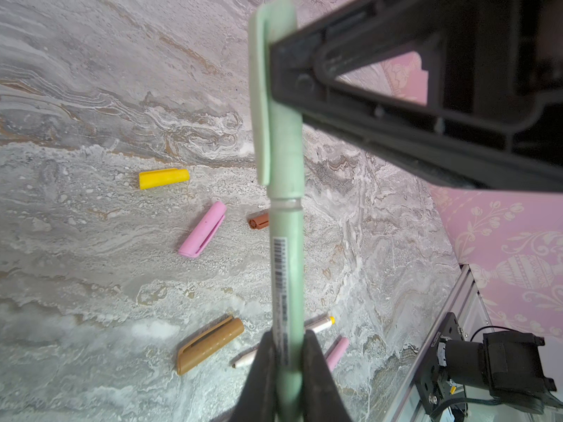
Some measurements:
The distance between the lens and pixel x=540, y=237 is 51 centimeters.
The depth of the sage-green cap near x=277, y=109 is 7 centimeters.
The straight-line distance between pixel x=368, y=27 and the sage-green cap near x=277, y=109 is 3 centimeters.
Pixel x=130, y=386 and pixel x=561, y=218 differ in depth, and the closer of them is pixel x=130, y=386.
Pixel x=101, y=64 is at a depth of 21 centimeters.
When pixel x=368, y=27 and pixel x=58, y=225 are compared by camera distance, the farther is pixel x=58, y=225.
The photo places pixel x=229, y=75 at a depth of 30 centimeters.
The real-world distance between pixel x=101, y=64 and pixel x=561, y=218 is approximately 82 centimeters.
